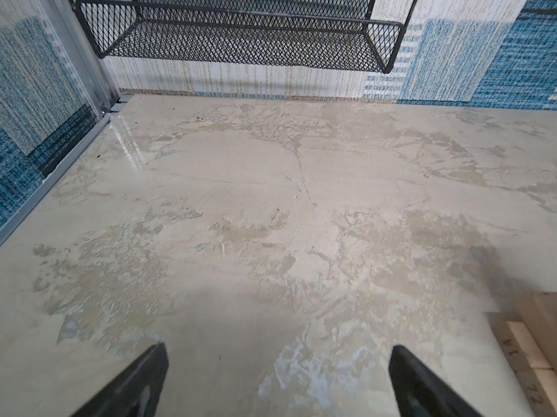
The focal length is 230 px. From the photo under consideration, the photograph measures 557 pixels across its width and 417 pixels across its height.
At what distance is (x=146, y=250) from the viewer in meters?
0.199

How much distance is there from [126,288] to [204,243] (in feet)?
0.207

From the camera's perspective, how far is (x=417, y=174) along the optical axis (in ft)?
0.894

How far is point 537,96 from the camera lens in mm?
413

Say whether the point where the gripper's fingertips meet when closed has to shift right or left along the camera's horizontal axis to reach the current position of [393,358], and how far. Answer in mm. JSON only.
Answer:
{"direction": "right", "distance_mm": 45}

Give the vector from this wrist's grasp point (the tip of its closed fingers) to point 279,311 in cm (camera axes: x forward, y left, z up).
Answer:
(7.7, -0.2, -2.1)

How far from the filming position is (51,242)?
200 millimetres

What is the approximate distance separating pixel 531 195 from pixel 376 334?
9.80 inches

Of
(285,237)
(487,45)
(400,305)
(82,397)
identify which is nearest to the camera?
(82,397)

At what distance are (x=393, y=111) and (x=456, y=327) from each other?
0.988 ft

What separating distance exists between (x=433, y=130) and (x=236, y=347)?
1.186ft

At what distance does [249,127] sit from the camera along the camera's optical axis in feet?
1.056

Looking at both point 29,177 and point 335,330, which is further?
point 29,177

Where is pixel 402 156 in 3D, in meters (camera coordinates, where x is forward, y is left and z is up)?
(0.292, -0.155, 0.061)

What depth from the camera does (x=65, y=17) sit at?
306 millimetres

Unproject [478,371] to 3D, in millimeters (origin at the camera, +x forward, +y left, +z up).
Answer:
(154, -128, -98)

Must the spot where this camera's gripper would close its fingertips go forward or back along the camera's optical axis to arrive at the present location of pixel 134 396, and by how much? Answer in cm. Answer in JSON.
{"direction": "back", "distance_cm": 2.2}

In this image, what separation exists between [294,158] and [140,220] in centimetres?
17.3

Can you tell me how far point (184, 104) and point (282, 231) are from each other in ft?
0.860

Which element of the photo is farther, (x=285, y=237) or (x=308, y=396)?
(x=285, y=237)

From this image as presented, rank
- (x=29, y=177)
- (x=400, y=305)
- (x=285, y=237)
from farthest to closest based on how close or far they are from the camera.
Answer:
(x=29, y=177)
(x=285, y=237)
(x=400, y=305)

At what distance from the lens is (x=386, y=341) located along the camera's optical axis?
0.533 ft

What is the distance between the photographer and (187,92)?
383 millimetres

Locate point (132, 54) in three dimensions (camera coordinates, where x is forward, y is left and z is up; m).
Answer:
(0.288, 0.183, 0.181)

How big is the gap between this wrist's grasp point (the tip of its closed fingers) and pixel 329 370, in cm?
8.0

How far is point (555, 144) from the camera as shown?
323 mm

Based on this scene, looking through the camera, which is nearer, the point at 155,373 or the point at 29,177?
the point at 155,373
